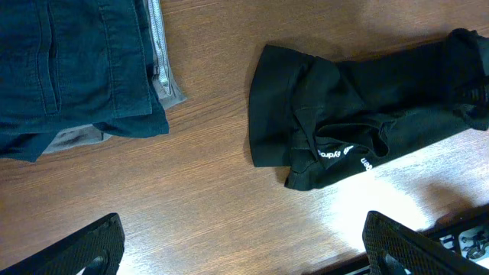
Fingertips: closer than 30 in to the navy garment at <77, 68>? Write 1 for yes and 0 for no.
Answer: 1
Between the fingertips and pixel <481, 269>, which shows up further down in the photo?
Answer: pixel <481, 269>
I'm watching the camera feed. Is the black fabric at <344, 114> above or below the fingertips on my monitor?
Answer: above
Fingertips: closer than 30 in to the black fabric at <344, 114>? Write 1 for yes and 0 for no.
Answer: 1
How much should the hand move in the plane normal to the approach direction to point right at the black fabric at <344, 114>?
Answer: 5.9 in to the right and 2.5 in down
